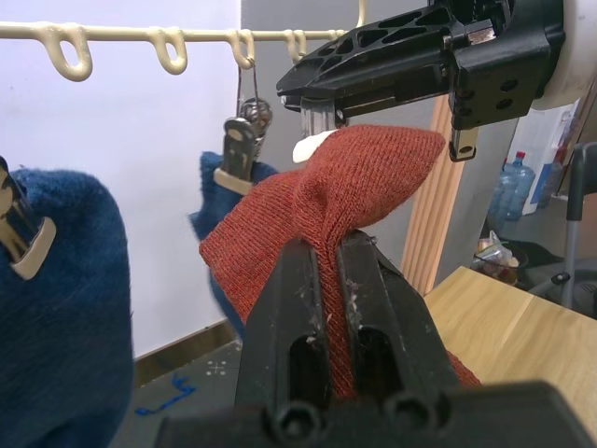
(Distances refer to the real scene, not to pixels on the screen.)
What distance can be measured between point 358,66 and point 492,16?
0.049 meters

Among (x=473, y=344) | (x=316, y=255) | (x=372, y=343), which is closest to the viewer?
(x=372, y=343)

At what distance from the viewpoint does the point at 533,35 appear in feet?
0.393

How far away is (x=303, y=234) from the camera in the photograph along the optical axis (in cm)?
9.5

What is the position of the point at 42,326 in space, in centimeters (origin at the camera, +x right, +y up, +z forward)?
(-10.4, -4.2, 14.4)

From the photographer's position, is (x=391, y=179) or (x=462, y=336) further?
(x=462, y=336)

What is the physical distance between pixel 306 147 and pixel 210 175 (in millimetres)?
64

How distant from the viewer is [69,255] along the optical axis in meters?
0.149

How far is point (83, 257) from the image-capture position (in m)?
0.154

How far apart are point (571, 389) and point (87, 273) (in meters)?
0.408

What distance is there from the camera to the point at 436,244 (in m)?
0.449

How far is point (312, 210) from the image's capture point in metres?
0.095

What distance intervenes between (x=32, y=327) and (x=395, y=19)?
187mm

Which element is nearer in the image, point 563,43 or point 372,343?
point 372,343

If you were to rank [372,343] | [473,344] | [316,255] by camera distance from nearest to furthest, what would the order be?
[372,343] → [316,255] → [473,344]

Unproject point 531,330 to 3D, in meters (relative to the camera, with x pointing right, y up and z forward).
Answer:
(0.259, -0.125, 0.416)

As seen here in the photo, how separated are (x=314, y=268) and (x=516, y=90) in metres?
0.108

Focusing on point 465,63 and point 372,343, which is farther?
point 465,63

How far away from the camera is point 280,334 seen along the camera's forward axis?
6.4cm

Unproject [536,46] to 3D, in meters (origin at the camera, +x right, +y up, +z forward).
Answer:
(0.076, 0.057, 0.119)

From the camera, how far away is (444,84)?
14.6cm

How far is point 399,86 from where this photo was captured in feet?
0.483
